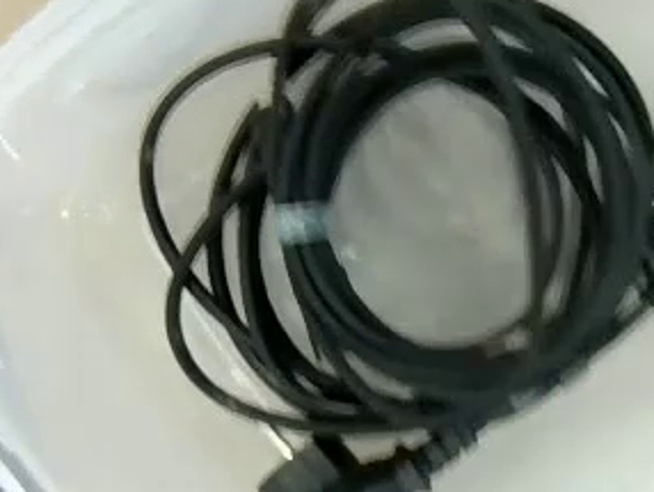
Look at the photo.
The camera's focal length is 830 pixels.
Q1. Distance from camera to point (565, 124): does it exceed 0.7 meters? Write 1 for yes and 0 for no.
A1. 0

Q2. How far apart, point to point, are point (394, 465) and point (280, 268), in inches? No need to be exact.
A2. ~3 inches

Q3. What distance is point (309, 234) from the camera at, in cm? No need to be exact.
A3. Approximately 26 centimeters.

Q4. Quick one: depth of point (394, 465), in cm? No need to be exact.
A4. It's 27 centimeters away.

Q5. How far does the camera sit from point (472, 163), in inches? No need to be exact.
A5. 12 inches or so.

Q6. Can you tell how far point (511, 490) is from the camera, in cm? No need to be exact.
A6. 33 centimeters.

